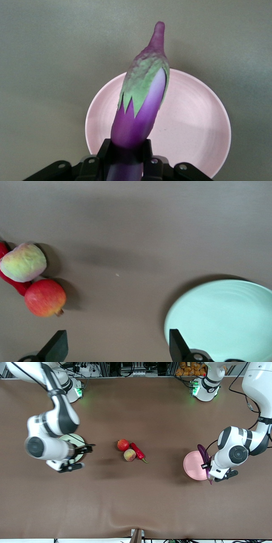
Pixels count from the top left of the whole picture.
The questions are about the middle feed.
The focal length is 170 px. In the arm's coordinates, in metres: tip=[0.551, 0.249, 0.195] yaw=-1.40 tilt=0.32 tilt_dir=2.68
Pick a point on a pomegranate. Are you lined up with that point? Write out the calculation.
Pomegranate: pixel (45, 297)
Where the gripper would land: (142, 265)
Gap right in the image ≈ -0.185 m
Gap up in the image ≈ -0.059 m
Image right, in the arm's axes = (cos(yaw), sin(yaw)) = (cos(-1.40), sin(-1.40)) = (0.170, -0.985)
Image up, in the arm's axes = (-sin(yaw), cos(yaw)) = (0.985, 0.170)
Move = gap right × image right + gap up × image up = -0.185 × (0.170, -0.985) + (-0.059) × (0.985, 0.170) = (-0.090, 0.172) m
Target = tip + move = (0.551, 0.249) + (-0.090, 0.172) = (0.461, 0.421) m
Length of the move = √((-0.090)² + 0.172²) = 0.194 m
Lined up (within 0.02 m)? 0.194 ≥ 0.02, so no
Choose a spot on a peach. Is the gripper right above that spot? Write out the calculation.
Peach: pixel (23, 262)
Where the gripper would land: (142, 265)
Gap right in the image ≈ -0.208 m
Gap up in the image ≈ 0.016 m
Image right, in the arm's axes = (cos(yaw), sin(yaw)) = (cos(-1.40), sin(-1.40)) = (0.170, -0.985)
Image up, in the arm's axes = (-sin(yaw), cos(yaw)) = (0.985, 0.170)
Move = gap right × image right + gap up × image up = -0.208 × (0.170, -0.985) + 0.016 × (0.985, 0.170) = (-0.020, 0.208) m
Target = tip + move = (0.551, 0.249) + (-0.020, 0.208) = (0.531, 0.457) m
Length of the move = √((-0.020)² + 0.208²) = 0.209 m
Lined up (within 0.02 m)? 0.209 ≥ 0.02, so no
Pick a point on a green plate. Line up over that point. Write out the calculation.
Green plate: pixel (223, 322)
Where the gripper would land: (142, 265)
Gap right in the image ≈ 0.168 m
Gap up in the image ≈ -0.114 m
Image right, in the arm's axes = (cos(yaw), sin(yaw)) = (cos(-1.40), sin(-1.40)) = (0.170, -0.985)
Image up, in the arm's axes = (-sin(yaw), cos(yaw)) = (0.985, 0.170)
Move = gap right × image right + gap up × image up = 0.168 × (0.170, -0.985) + (-0.114) × (0.985, 0.170) = (-0.084, -0.185) m
Target = tip + move = (0.551, 0.249) + (-0.084, -0.185) = (0.467, 0.064) m
Length of the move = √((-0.084)² + (-0.185)²) = 0.203 m
Already lined up (within 0.02 m)? 0.203 ≥ 0.02, so no
